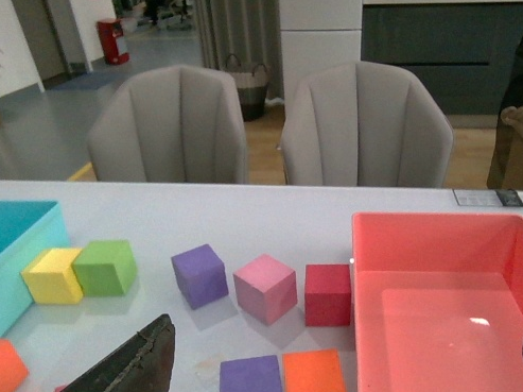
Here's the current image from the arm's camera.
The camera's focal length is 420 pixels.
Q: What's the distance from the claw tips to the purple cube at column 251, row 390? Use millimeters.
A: about 342mm
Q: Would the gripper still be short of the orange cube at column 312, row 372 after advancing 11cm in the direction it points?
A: yes
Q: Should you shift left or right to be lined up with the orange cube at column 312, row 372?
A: left
